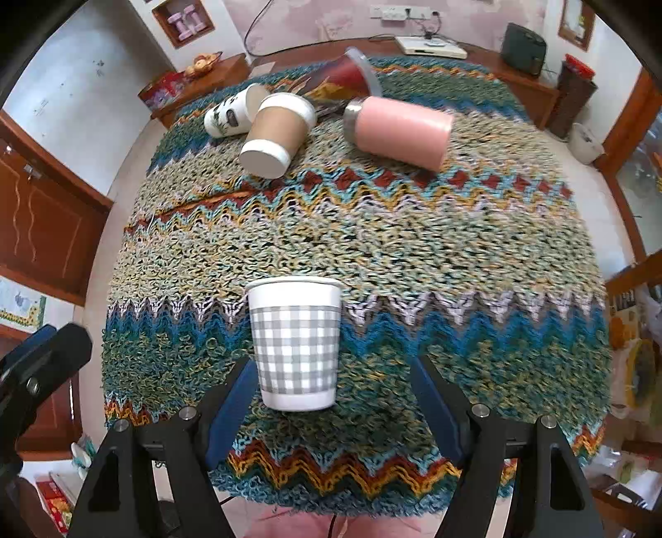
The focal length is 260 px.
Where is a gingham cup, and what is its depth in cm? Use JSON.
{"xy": [295, 313], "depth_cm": 15.5}
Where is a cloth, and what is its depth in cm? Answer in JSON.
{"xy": [470, 266], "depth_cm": 20.4}
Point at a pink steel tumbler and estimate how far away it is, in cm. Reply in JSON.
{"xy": [410, 133], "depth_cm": 19.3}
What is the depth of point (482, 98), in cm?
25.8
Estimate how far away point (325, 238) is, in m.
0.23
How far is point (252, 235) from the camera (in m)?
0.25
